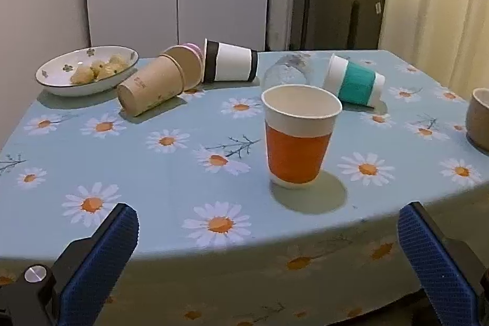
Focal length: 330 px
> Suppose the picture is drawn on a screen starting at its top row. Which shows up first, the black-and-white cup at (229, 61) or the orange-banded paper cup at (301, 135)?
The black-and-white cup.
> If the camera faces along -z, as in OpenGL, which would have the larger z coordinate, the orange-banded paper cup at (301, 135) or the brown paper cup at (151, 91)?
The orange-banded paper cup.
> If a person looks straight into the lens, is the teal-banded cup at (353, 81) on their right side relative to the black-and-white cup at (229, 61)?
No.
> From the viewpoint of someone standing in front of the camera but facing away from the lens, on which side, right or left, does the brown paper cup at (151, 91) sit relative to the black-and-white cup at (229, 61)?
Left.
> Which sits closer to the frame's left border: the brown paper cup at (151, 91) or the teal-banded cup at (353, 81)?
The brown paper cup.
> Suppose a depth sensor read the black-and-white cup at (229, 61) as exactly as far away as the orange-banded paper cup at (301, 135), and the reading for the orange-banded paper cup at (301, 135) was accurate. Was the reading for the black-and-white cup at (229, 61) too low or too high?
Too low.
